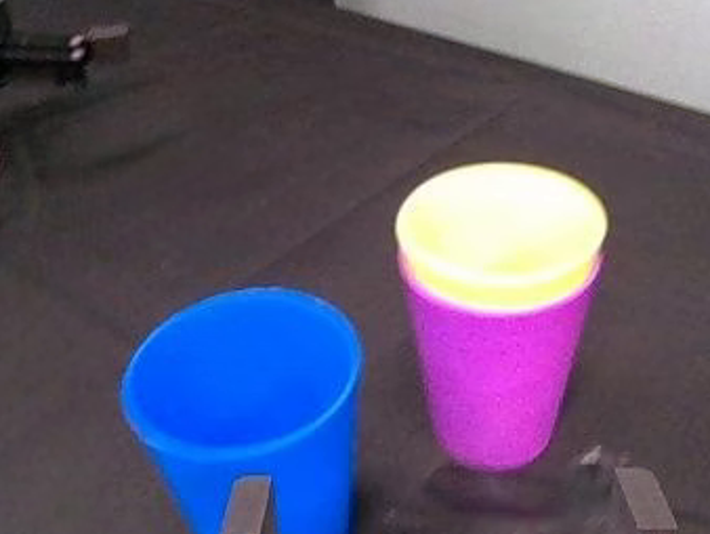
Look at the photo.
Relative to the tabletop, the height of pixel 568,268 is 9.3 centimetres.
